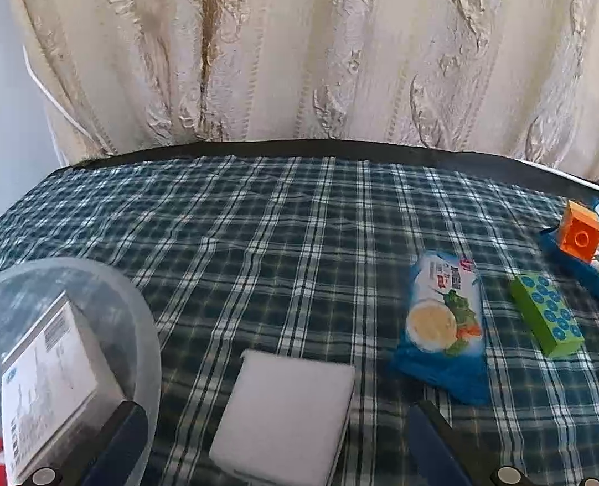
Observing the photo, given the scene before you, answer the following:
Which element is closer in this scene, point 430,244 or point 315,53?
point 430,244

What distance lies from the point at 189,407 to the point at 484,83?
44.9 centimetres

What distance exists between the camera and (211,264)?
0.23 metres

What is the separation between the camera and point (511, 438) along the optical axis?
0.392 feet

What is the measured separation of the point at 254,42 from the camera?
34.9cm

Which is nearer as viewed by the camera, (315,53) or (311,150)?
(315,53)

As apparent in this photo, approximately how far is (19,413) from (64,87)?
434mm

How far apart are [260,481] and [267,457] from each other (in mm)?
11

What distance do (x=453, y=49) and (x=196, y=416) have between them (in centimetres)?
43.6

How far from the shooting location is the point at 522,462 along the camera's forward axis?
0.11 meters

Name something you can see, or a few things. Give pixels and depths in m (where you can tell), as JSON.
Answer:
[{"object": "plaid tablecloth", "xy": [277, 263], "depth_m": 0.227}, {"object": "orange block", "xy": [581, 235]}, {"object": "white box", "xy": [55, 390], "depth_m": 0.097}, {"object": "clear plastic bowl", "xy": [144, 318]}, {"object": "blue snack packet", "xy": [443, 329], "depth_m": 0.151}]

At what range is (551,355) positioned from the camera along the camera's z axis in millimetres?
155

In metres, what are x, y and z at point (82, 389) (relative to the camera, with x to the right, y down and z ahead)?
(-0.076, 0.048, 0.093)

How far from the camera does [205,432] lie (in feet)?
0.43

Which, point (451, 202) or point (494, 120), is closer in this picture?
point (451, 202)

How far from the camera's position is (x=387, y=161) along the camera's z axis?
379mm

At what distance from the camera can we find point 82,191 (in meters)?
0.36

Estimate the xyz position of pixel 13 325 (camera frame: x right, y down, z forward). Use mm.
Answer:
(-210, 49, 181)
